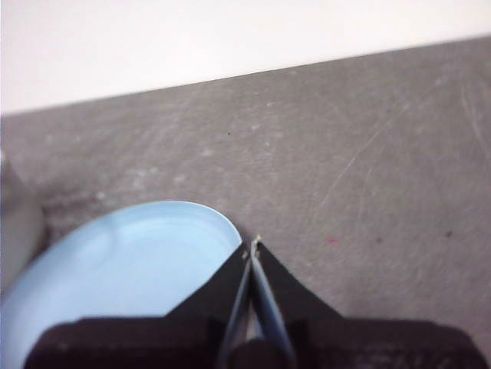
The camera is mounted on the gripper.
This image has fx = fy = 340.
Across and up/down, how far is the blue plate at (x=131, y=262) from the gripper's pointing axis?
left 11 cm; down 11 cm

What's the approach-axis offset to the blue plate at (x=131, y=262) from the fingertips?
16 cm

